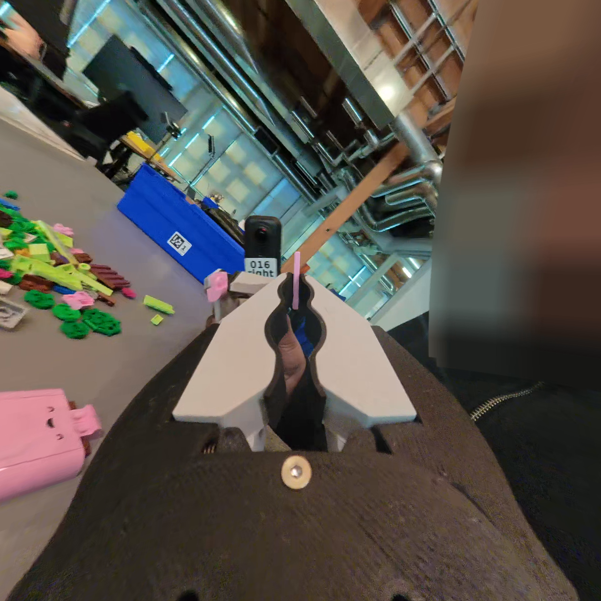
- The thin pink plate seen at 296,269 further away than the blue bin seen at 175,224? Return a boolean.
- false
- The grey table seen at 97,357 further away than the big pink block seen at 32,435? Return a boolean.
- true
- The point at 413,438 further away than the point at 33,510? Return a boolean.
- false
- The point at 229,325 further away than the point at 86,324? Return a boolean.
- false
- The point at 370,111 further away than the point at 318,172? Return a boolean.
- false
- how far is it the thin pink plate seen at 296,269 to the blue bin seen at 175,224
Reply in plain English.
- Measured point to point, the thin pink plate seen at 296,269 and the blue bin seen at 175,224 are 0.454 metres apart.
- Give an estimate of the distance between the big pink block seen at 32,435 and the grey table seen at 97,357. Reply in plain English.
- The distance of the big pink block seen at 32,435 from the grey table seen at 97,357 is about 0.079 metres.
